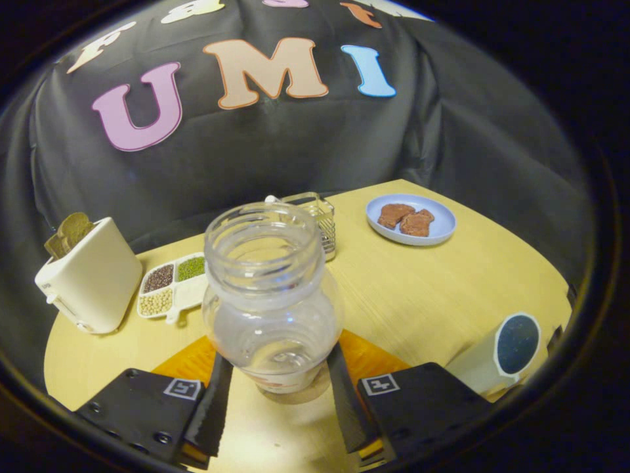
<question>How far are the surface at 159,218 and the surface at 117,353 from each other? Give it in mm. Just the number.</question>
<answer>467</answer>
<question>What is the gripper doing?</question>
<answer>It seems to be grasping or handling a clear jar.</answer>
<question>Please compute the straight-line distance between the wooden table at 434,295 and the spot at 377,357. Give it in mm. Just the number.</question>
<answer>233</answer>
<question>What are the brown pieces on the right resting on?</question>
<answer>The brown pieces are on a light blue plate.</answer>
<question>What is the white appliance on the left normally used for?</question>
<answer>Toasting bread</answer>
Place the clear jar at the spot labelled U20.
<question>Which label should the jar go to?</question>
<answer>U20</answer>
